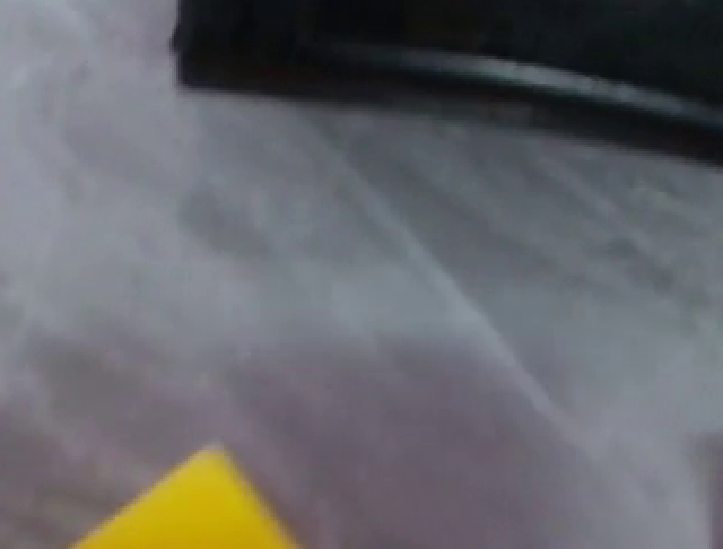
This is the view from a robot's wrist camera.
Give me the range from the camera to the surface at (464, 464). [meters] 0.133 m
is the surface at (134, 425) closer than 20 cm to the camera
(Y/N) Y
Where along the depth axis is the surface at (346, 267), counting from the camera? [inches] 5.5 in
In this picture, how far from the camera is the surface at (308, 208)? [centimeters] 14.1 cm
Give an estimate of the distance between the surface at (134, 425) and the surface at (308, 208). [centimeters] 4.1 cm
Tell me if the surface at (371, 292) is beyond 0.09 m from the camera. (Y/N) Y
